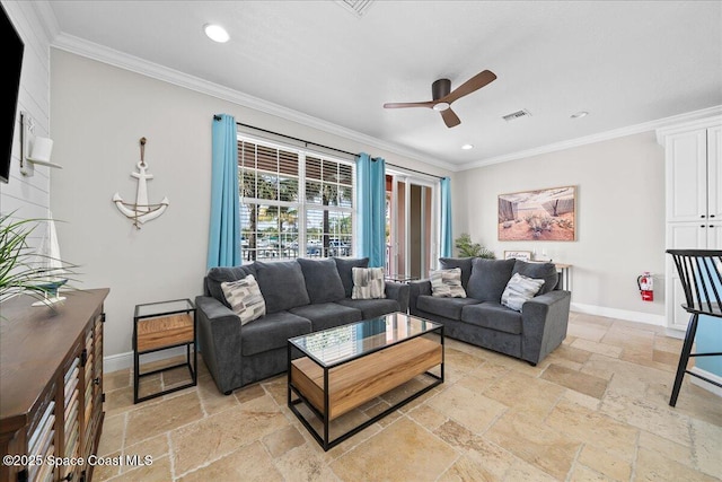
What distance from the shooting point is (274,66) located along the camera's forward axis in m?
2.62

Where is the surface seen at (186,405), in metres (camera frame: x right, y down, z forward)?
(-1.23, 1.16, 1.99)

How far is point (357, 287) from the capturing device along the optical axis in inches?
134

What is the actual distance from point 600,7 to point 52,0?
375cm

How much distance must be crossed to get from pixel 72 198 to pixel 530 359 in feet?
13.6

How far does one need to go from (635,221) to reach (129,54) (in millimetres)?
6249

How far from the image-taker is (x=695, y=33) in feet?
7.07

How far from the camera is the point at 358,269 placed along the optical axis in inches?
138

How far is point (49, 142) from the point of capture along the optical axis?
1.88 m

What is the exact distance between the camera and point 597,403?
2021 mm

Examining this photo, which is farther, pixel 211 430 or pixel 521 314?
pixel 521 314

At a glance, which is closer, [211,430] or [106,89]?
[211,430]

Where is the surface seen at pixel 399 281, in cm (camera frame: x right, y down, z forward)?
(54, 56, 390)

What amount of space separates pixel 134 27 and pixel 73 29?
1.62ft

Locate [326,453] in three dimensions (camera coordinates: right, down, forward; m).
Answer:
(-0.19, 1.17, 1.57)

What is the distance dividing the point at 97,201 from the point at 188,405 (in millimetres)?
1858

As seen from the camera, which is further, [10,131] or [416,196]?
[416,196]

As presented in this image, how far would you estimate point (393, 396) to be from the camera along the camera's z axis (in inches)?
82.9

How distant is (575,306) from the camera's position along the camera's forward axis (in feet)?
14.9

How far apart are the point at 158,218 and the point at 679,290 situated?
224 inches

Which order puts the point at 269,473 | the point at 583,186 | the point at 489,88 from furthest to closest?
the point at 583,186, the point at 489,88, the point at 269,473

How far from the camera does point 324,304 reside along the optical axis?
3113 millimetres

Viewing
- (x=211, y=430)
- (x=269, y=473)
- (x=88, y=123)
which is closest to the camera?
(x=269, y=473)
